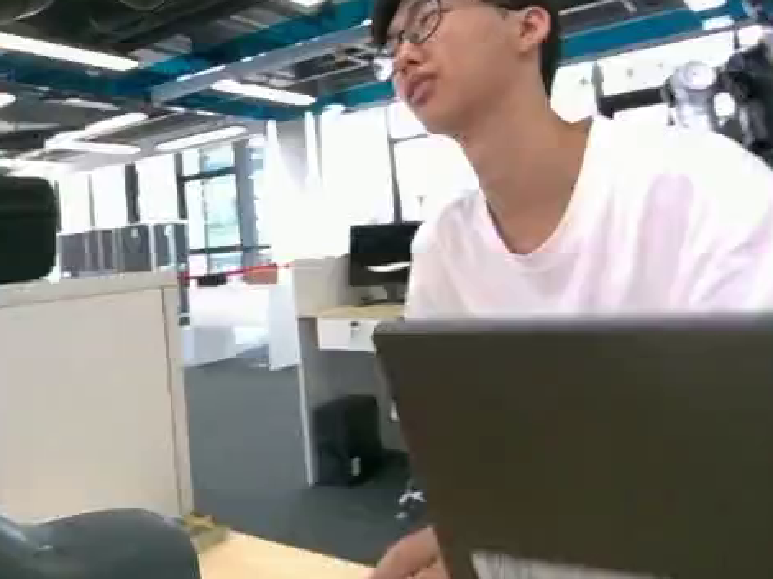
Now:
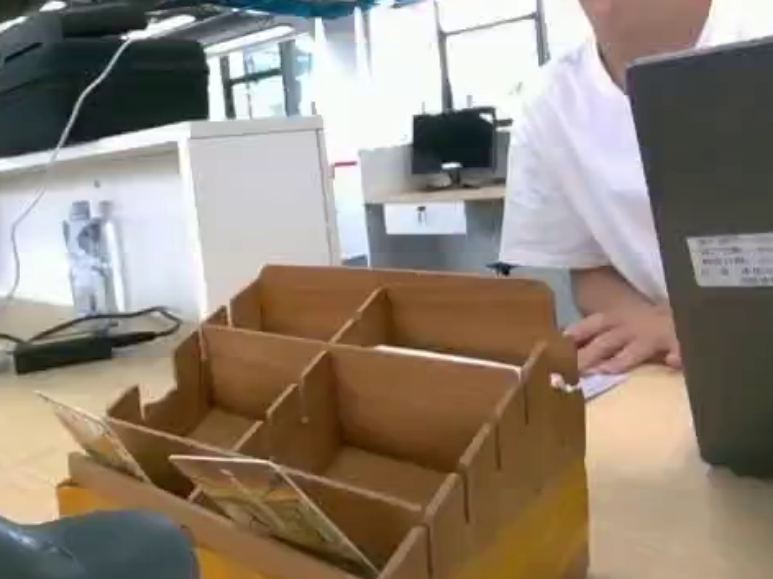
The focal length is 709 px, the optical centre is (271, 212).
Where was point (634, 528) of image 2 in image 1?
out of view
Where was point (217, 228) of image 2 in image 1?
[19, 410]
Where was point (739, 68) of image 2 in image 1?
[492, 351]
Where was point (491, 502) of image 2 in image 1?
out of view
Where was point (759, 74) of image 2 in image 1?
[517, 363]
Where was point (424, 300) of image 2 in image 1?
out of view
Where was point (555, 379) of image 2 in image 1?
out of view
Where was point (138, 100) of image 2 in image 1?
out of view
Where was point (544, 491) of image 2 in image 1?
out of view
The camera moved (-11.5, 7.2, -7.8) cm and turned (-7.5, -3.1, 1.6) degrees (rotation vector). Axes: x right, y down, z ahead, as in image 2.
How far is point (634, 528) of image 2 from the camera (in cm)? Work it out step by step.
In image 1: out of view, so can't triangulate
Estimated depth ≈ 35.7 cm
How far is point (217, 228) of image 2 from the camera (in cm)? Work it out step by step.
In image 1: (19, 410)
Lens distortion: small
Without the rotation = (19, 410) rotated by (7.5, 3.1, -1.6) degrees = (72, 317)
Parallax in x = 72 − 217 = -145 px
Pixels from centre = 72 − 271 = -199 px
Depth = (focal length × move right − pixels from centre × move ahead) ÷ parallax = (709 × (-11.5) − (-199) × (-7.8)) ÷ (-145) = (-8153.5 − 1552.2) ÷ (-145) = -9705.7 ÷ (-145) = 66.9 cm
